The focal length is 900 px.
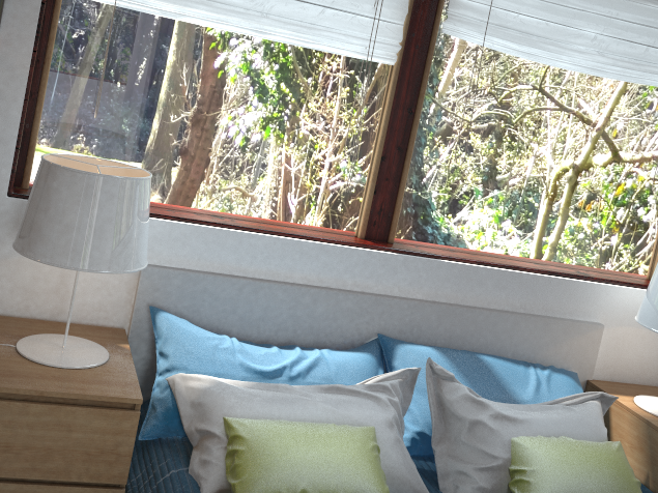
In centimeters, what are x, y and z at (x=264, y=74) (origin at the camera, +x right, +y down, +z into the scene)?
(-23, -63, 324)

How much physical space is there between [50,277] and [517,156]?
6.07ft

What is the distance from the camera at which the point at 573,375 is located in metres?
3.62

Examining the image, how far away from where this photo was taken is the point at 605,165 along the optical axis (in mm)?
3764

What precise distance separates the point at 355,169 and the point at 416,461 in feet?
3.50

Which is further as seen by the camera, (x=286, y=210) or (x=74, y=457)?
(x=286, y=210)

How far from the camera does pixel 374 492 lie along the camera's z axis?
261 centimetres

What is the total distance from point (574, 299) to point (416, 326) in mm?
702

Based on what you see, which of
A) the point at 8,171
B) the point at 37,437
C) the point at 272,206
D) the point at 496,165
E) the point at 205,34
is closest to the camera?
the point at 37,437

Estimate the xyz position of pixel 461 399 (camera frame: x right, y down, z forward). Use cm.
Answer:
(43, 49, 304)

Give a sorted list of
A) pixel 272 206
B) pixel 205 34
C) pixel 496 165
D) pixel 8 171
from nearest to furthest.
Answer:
1. pixel 8 171
2. pixel 205 34
3. pixel 272 206
4. pixel 496 165

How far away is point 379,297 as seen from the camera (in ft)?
11.1

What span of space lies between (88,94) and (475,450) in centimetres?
174

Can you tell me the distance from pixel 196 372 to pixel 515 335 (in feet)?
4.39

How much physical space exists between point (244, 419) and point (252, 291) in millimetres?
649

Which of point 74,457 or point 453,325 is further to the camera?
point 453,325

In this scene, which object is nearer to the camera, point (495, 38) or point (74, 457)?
point (74, 457)

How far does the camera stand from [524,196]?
3.68 meters

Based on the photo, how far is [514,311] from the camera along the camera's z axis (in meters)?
3.63

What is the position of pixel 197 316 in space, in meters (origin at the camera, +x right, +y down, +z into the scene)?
(-0.46, 0.24, 3.20)

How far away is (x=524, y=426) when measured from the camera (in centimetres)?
302

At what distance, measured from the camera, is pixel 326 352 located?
3.21m

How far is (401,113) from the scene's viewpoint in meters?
3.43
